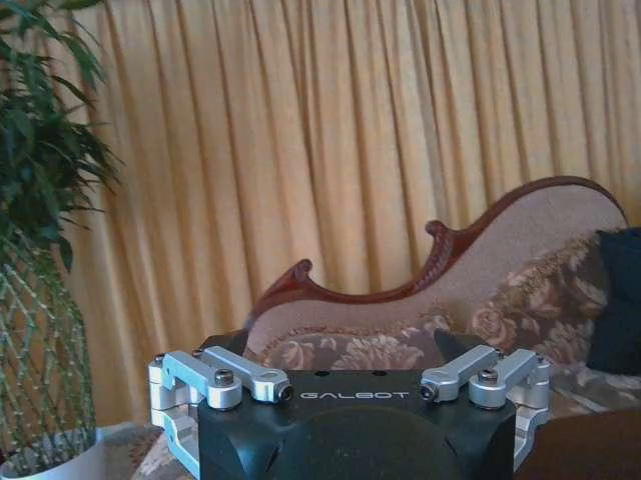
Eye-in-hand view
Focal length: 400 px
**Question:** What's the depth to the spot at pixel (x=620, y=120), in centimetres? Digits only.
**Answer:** 216.6

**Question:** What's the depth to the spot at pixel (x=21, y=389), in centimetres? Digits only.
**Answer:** 145.7

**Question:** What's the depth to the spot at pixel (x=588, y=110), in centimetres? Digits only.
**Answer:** 213.4

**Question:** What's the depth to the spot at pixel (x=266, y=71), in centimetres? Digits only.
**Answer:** 205.3

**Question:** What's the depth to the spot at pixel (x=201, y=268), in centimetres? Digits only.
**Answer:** 212.2

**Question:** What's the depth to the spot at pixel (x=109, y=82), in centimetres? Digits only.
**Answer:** 200.9

